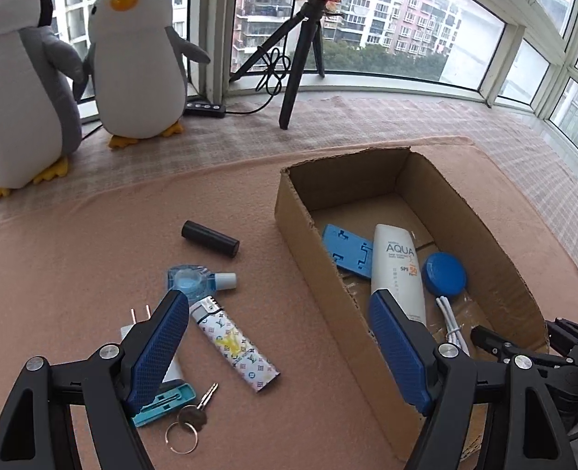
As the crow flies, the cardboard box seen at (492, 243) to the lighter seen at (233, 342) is 24.4 centimeters.
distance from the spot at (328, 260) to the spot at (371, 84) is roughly 49.8 centimeters
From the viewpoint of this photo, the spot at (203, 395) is 17.1 centimeters away.
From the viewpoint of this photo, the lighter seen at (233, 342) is 19.0 centimeters away.
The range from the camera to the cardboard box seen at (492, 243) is 22.2 centimeters.
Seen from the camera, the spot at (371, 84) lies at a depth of 52.2 centimeters.
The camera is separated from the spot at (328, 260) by 18.1 centimeters.
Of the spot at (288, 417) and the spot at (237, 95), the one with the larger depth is the spot at (237, 95).
